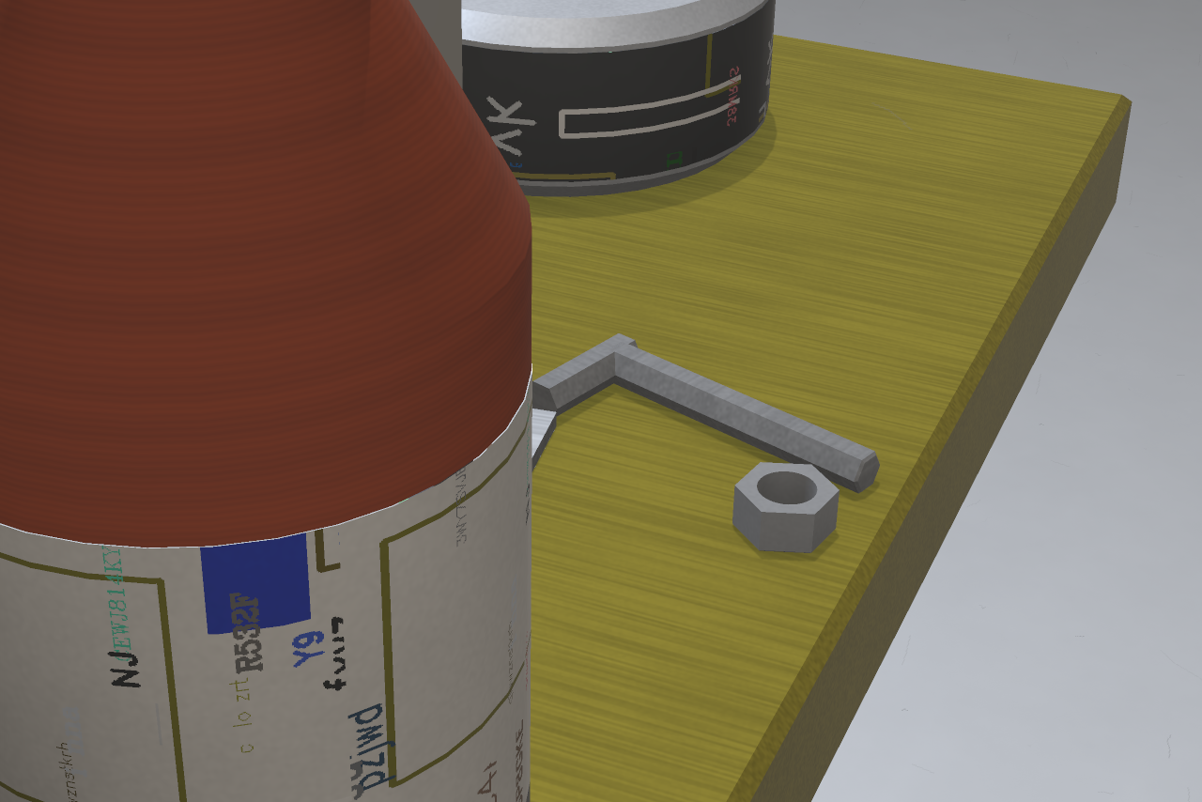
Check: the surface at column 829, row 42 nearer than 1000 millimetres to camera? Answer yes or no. No
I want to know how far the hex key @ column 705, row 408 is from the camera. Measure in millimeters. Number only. 327
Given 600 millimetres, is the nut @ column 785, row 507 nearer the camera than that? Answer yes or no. Yes
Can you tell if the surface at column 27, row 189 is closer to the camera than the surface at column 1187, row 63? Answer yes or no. Yes
